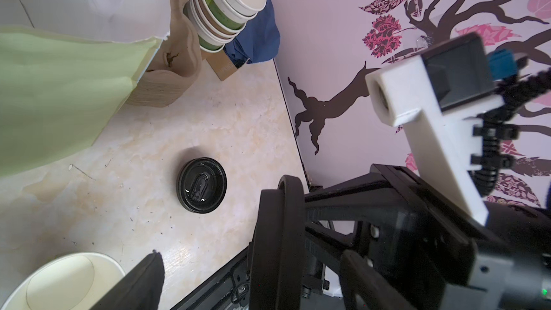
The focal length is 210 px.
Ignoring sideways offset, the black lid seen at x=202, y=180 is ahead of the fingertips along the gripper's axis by 25.9 cm.
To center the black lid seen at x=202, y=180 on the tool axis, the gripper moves 8.1 cm to the left and 14.1 cm down.
